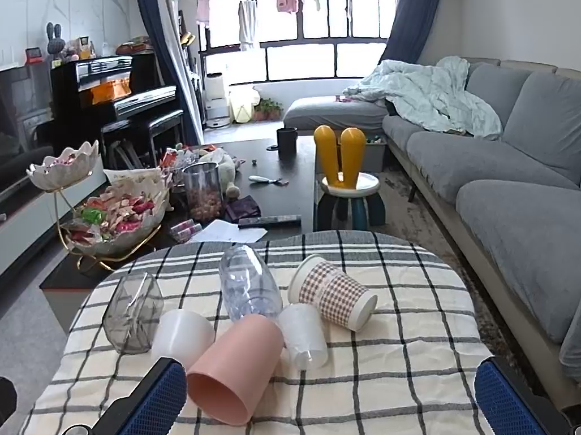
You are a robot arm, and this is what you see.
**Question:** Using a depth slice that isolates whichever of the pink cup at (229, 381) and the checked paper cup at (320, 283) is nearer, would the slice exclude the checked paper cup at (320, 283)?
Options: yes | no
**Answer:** yes

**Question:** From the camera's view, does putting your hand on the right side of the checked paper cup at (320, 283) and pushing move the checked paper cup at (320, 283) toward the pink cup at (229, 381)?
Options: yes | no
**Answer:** yes

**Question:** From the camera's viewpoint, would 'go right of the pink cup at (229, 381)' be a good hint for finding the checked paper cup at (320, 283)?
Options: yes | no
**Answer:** yes

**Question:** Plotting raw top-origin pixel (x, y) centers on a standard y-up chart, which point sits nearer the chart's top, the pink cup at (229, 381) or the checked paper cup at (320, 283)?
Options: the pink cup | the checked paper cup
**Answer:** the pink cup

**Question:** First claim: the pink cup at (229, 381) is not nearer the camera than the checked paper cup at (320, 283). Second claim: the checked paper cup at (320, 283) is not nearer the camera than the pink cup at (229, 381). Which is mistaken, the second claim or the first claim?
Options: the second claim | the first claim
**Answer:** the first claim

